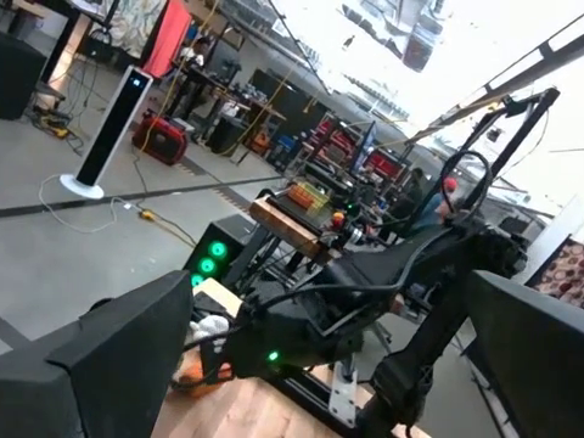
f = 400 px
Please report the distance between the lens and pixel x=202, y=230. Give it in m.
3.395 m
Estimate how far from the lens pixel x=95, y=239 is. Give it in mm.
2352 mm
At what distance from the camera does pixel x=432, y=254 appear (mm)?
455 mm
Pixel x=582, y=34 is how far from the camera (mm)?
1971 mm
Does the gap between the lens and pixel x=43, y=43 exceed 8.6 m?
no
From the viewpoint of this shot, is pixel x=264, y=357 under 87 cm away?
yes
